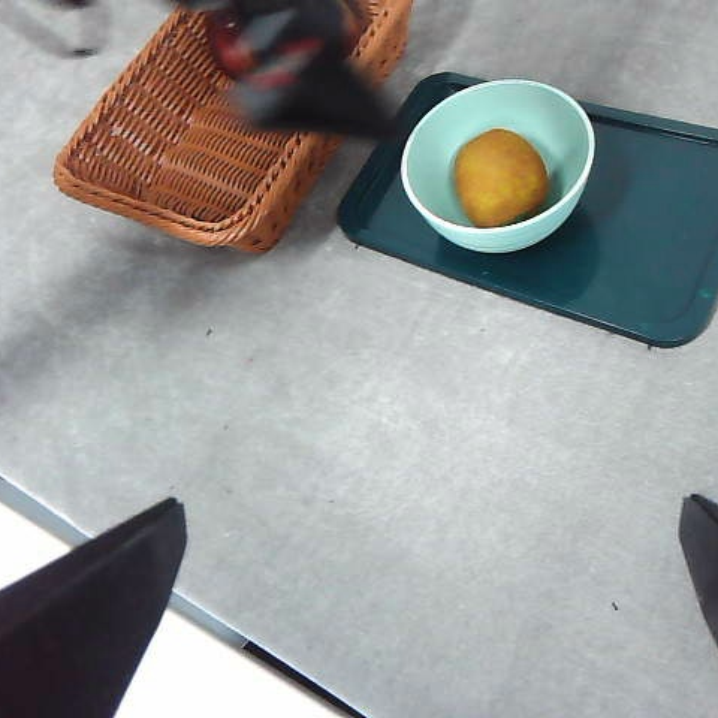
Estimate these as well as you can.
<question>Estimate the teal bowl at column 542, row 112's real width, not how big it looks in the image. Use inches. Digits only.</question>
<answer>4.7</answer>
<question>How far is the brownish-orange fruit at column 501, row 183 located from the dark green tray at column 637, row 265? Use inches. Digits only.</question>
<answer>4.0</answer>
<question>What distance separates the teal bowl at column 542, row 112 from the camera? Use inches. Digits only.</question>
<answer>17.4</answer>
